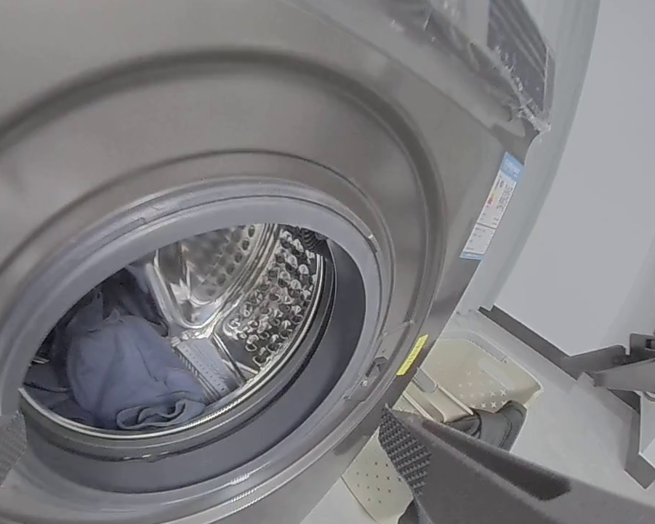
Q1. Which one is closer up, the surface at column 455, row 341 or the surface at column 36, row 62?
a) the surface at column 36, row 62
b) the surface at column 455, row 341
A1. a) the surface at column 36, row 62

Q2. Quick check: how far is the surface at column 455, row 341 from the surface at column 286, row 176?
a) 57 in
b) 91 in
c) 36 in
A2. c) 36 in

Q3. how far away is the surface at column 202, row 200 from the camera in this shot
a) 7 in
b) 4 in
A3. a) 7 in

